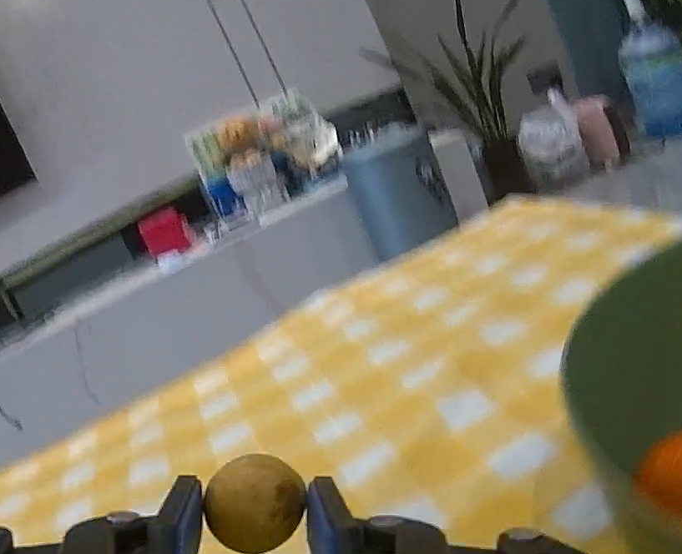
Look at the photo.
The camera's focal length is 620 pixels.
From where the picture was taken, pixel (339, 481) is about 31.3 cm away.
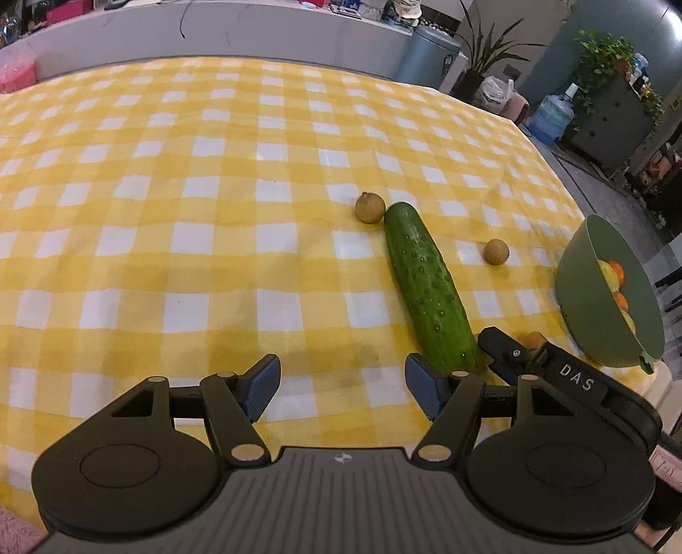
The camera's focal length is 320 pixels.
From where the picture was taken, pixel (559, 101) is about 164.2 cm away.
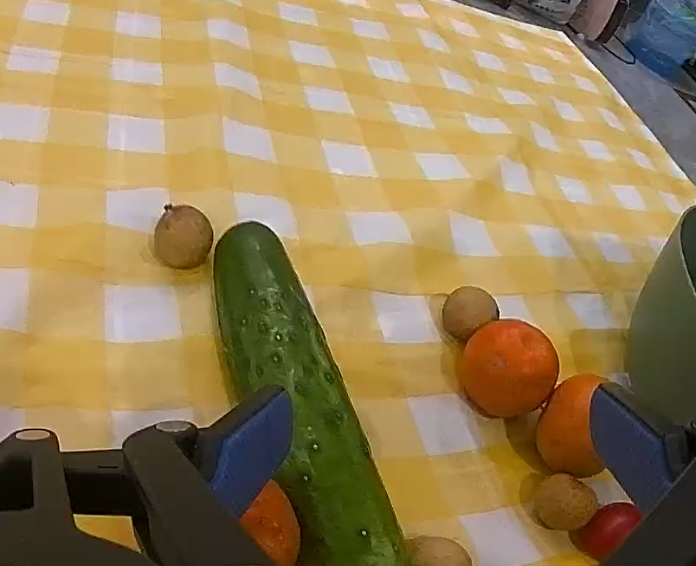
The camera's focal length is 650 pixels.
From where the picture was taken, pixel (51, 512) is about 7.3 cm away.
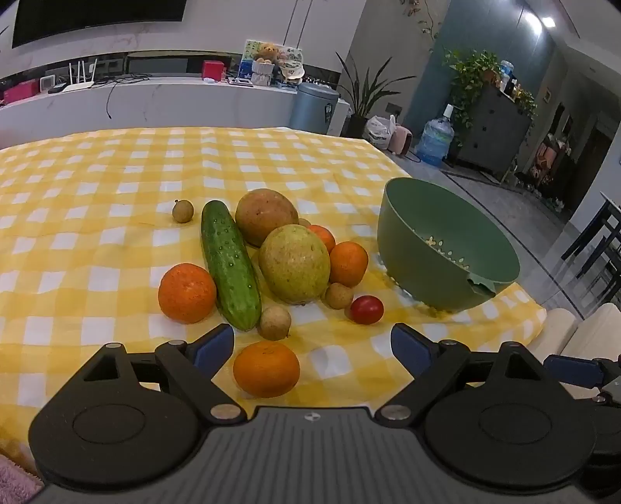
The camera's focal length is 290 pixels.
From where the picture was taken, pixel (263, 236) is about 28.2 cm away.
